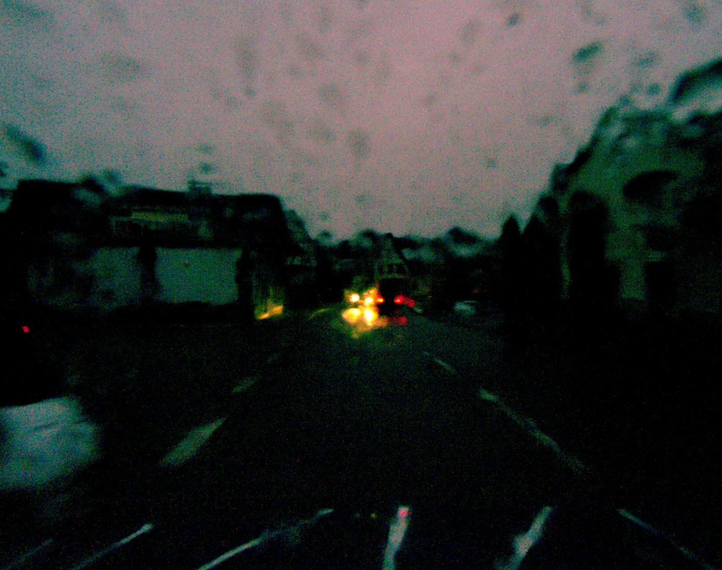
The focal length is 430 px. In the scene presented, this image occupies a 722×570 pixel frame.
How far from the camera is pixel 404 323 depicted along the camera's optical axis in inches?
852

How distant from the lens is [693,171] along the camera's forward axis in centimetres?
1313

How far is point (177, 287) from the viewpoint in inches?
904

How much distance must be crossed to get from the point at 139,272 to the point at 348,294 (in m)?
34.7

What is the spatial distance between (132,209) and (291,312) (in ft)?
42.7

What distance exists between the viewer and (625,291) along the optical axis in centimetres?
1600

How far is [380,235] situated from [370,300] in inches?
749

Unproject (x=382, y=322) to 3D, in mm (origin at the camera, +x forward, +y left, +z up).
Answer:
(22476, -1239, -2011)

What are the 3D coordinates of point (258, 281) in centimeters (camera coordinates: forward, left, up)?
(2206, 502, 13)

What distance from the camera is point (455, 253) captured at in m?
74.4

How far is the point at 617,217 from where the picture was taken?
16340mm

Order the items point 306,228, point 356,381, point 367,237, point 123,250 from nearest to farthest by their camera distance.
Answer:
1. point 356,381
2. point 123,250
3. point 306,228
4. point 367,237

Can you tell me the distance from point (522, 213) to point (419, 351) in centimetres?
738

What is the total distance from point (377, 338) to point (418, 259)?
5167 centimetres

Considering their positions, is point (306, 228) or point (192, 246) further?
point (306, 228)

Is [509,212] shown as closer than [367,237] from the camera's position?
Yes

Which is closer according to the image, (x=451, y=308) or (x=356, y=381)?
(x=356, y=381)

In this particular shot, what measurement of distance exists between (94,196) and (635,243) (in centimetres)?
3533

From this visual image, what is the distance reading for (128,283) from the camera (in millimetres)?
22151

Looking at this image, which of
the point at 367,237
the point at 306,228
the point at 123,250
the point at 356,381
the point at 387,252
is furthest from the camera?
the point at 367,237

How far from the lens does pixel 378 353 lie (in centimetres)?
1148

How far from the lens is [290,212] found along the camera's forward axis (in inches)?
2007

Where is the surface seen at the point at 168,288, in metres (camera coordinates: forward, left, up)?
(22.84, 9.61, -0.23)
